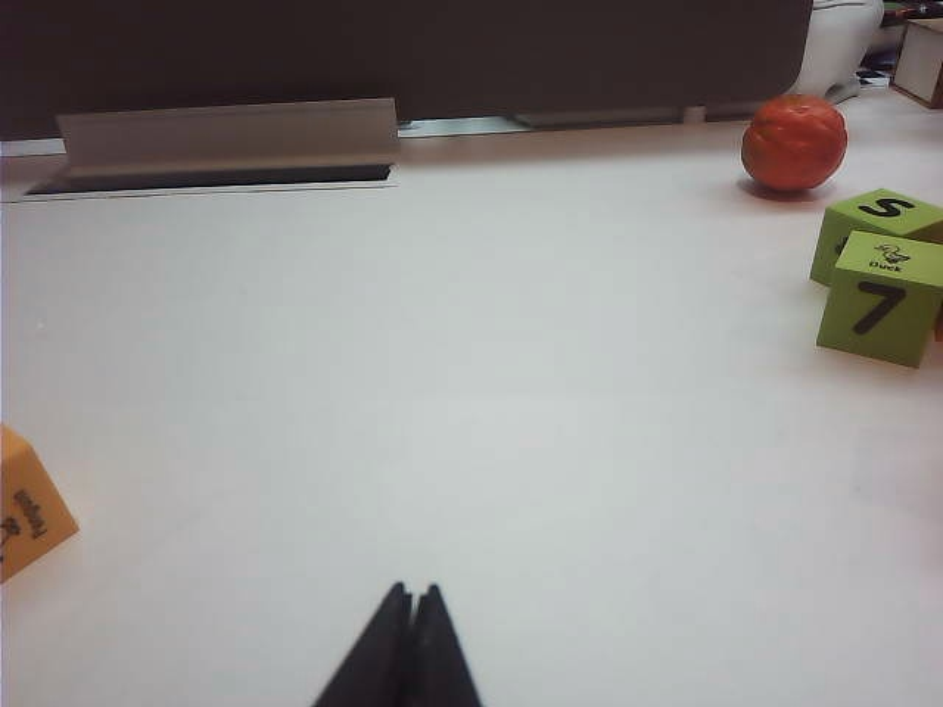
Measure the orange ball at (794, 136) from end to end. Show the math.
Actual size: about 7.5 cm
Opposite edges: (794, 95), (794, 190)
Size in pixels = 190 - 95 = 95 px
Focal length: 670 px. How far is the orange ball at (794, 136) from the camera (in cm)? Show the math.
Distance = focal length * actual size / size in pixels = 670 * 7.5 / 95 = 52.9 cm
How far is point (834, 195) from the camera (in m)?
0.559
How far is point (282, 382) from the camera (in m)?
0.379
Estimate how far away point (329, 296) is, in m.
0.463
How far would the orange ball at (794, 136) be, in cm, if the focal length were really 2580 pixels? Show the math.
Distance = focal length * actual size / size in pixels = 2580 * 7.5 / 95 = 203.7 cm
